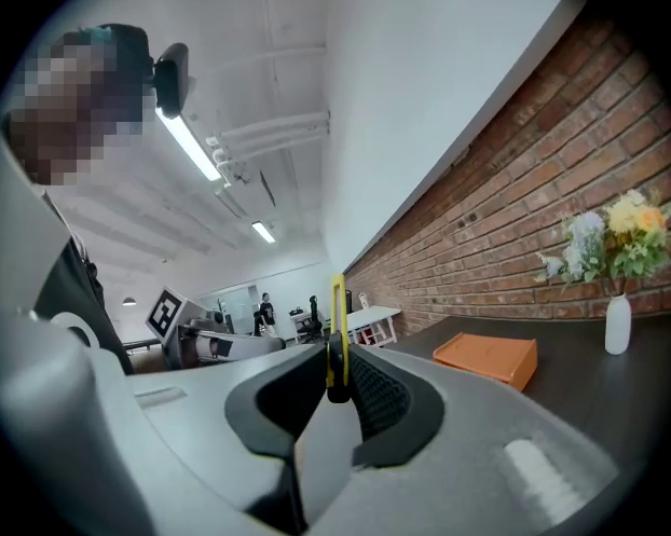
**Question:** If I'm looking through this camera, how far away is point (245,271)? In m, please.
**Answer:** 4.49 m.

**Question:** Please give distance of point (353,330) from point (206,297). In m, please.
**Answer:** 4.86 m.

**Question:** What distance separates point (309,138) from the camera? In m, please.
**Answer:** 1.53 m.

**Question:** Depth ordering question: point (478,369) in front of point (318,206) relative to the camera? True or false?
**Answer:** True.

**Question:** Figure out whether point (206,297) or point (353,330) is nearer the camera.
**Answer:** Point (353,330).

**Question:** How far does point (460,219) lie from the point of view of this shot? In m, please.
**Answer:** 0.61 m.

